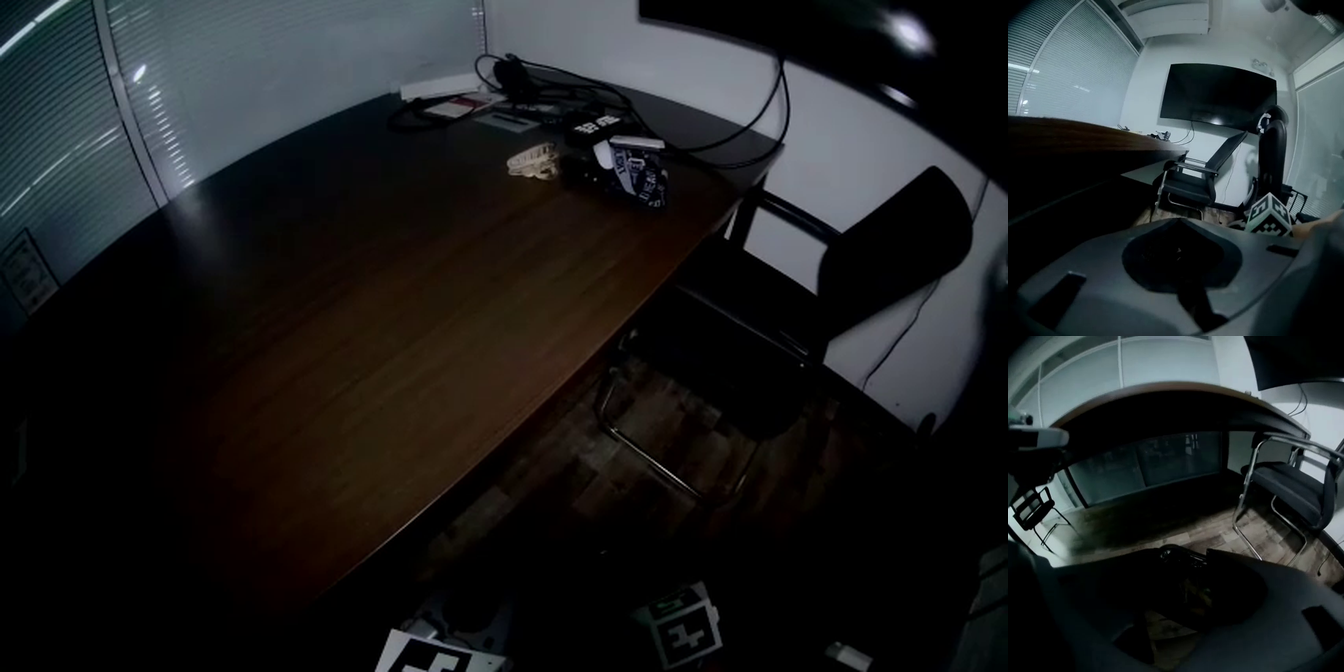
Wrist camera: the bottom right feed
depth of the point at 1198,540
Use a full sentence.
Answer:
The point at 1198,540 has a depth from the camera of 63.9 cm.
How far is the point at 1243,532 from me, looking through this camera? Use a full sentence.
Answer:
The distance between the lens and the point at 1243,532 is 61.2 cm.
What is the depth value of the point at 1182,522? Use a full sentence.
Answer:
Measured from the camera, the point at 1182,522 is 78.2 cm away.
